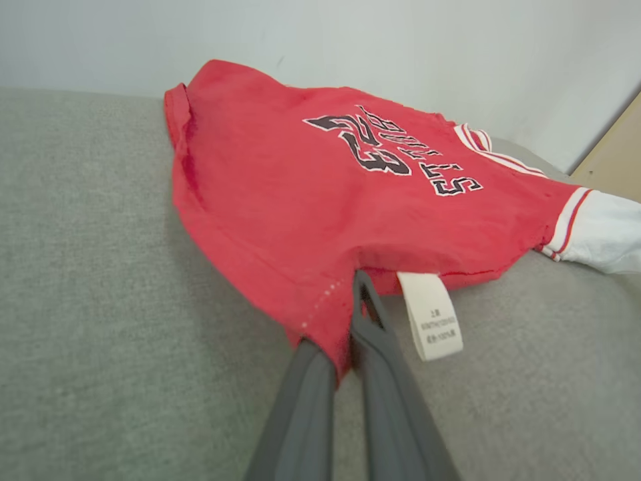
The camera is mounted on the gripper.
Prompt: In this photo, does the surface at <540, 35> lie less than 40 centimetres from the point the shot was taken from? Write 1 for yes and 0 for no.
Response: 0

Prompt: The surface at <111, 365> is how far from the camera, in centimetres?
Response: Roughly 11.6 centimetres.

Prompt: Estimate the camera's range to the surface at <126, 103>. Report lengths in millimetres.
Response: Looks like 263 millimetres.

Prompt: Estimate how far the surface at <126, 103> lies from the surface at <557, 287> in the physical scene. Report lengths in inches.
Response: About 14.3 inches, straight-line.

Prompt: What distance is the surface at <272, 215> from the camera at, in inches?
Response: Looks like 6.9 inches.

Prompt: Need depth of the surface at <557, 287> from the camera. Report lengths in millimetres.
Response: Roughly 234 millimetres.

